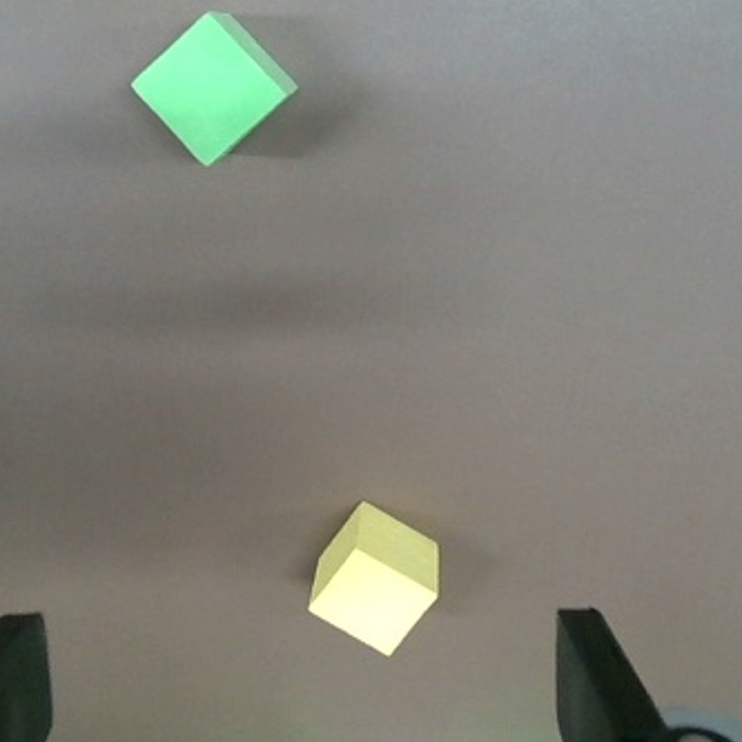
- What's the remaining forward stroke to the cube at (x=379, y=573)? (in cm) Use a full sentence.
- Counting only the direction the gripper points, the cube at (x=379, y=573) is ahead of the jaw tips by 37.6 centimeters.
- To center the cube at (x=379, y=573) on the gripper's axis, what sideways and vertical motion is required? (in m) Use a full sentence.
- Aligning the claw with the cube at (x=379, y=573) in the tool frame takes 0.026 meters to the right and 0.154 meters down.
